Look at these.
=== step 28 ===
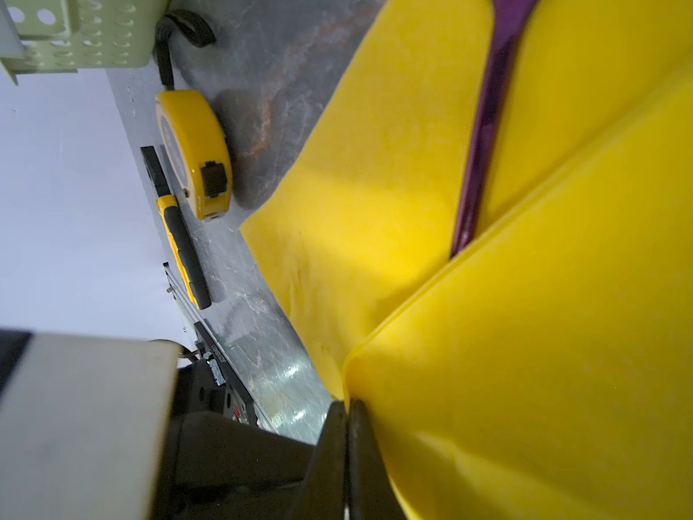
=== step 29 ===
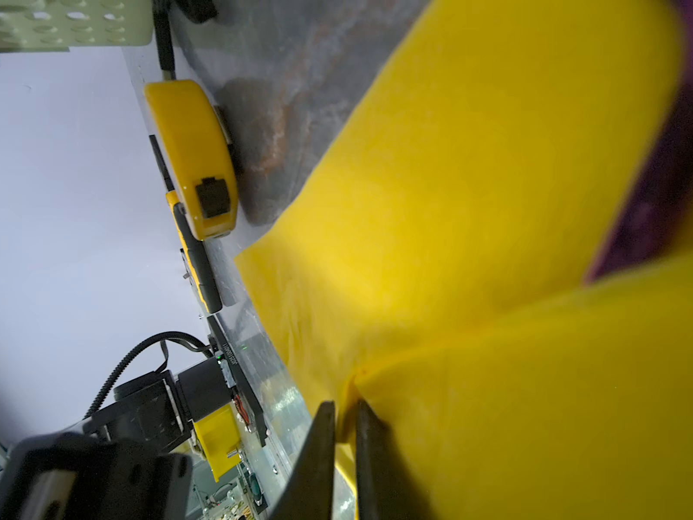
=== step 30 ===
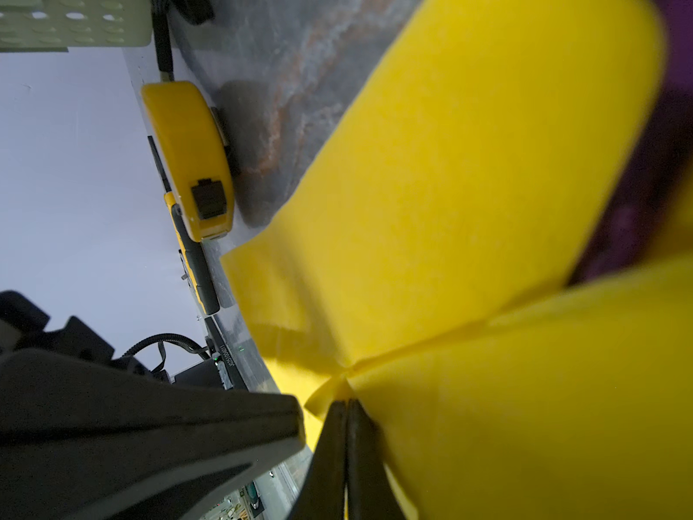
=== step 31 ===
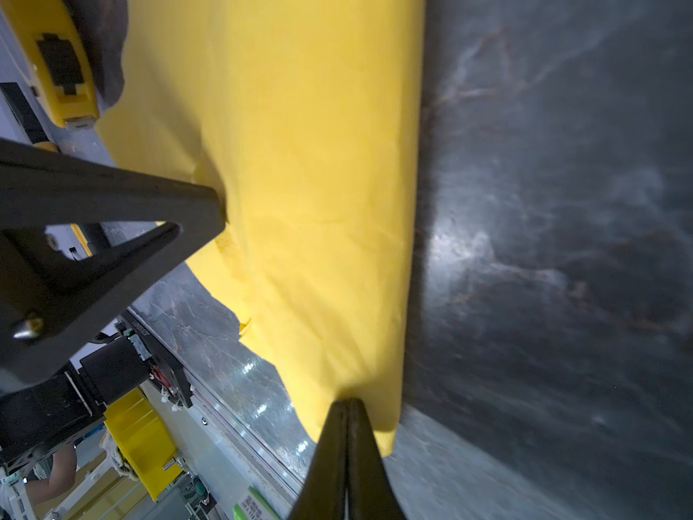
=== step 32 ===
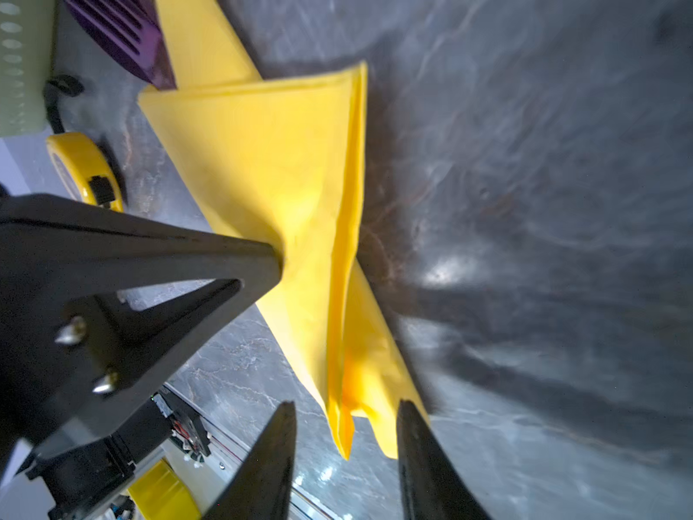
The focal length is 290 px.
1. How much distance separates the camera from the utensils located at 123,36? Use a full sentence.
Looking through the camera, the utensils located at 123,36 are about 12.0 cm away.
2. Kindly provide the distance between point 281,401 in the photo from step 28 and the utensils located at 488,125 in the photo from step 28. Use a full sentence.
The vector from point 281,401 in the photo from step 28 to the utensils located at 488,125 in the photo from step 28 has a length of 25.2 cm.
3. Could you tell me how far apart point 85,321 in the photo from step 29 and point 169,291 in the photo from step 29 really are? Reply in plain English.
Straight-line distance, point 85,321 in the photo from step 29 to point 169,291 in the photo from step 29: 14.6 cm.
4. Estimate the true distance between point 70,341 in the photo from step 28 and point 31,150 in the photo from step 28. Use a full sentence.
Taking depth into account, point 70,341 in the photo from step 28 and point 31,150 in the photo from step 28 are 61.0 cm apart.
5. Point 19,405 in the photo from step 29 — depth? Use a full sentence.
Point 19,405 in the photo from step 29 sits 57.4 cm from the camera.
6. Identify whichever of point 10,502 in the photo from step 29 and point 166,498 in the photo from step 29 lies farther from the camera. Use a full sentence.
In terms of distance to the camera, between point 10,502 in the photo from step 29 and point 166,498 in the photo from step 29 the larger belongs to point 166,498 in the photo from step 29.
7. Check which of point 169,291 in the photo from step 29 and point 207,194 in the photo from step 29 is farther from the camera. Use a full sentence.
Comparing point 207,194 in the photo from step 29 and point 169,291 in the photo from step 29, the more distant object is point 169,291 in the photo from step 29.
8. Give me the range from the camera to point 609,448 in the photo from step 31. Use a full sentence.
The distance between the lens and point 609,448 in the photo from step 31 is 6.3 cm.
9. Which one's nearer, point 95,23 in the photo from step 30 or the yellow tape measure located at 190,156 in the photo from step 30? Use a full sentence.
Comparing point 95,23 in the photo from step 30 with the yellow tape measure located at 190,156 in the photo from step 30, the nearer to the camera is the yellow tape measure located at 190,156 in the photo from step 30.
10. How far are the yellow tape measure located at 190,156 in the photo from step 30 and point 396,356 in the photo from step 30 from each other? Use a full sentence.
The Euclidean distance from the yellow tape measure located at 190,156 in the photo from step 30 to point 396,356 in the photo from step 30 measures 9.9 cm.
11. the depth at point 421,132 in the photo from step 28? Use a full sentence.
Point 421,132 in the photo from step 28 sits 6.8 cm from the camera.
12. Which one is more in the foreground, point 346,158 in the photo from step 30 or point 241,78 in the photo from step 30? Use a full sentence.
For point 346,158 in the photo from step 30 versus point 241,78 in the photo from step 30, closer to the camera is point 346,158 in the photo from step 30.
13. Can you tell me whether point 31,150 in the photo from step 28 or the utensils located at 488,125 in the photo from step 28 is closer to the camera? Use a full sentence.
Of the two, point 31,150 in the photo from step 28 and the utensils located at 488,125 in the photo from step 28, the one nearest the camera is the utensils located at 488,125 in the photo from step 28.
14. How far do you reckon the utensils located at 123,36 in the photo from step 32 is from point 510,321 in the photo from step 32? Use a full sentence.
distance from the utensils located at 123,36 in the photo from step 32 to point 510,321 in the photo from step 32 is roughly 18.0 cm
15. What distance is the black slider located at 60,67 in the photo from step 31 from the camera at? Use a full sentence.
The black slider located at 60,67 in the photo from step 31 appears at a camera distance of 12.7 cm.
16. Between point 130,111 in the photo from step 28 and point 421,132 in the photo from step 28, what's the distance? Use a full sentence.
Point 130,111 in the photo from step 28 and point 421,132 in the photo from step 28 sit about 46.2 cm from each other.
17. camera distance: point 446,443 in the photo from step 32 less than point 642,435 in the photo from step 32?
no
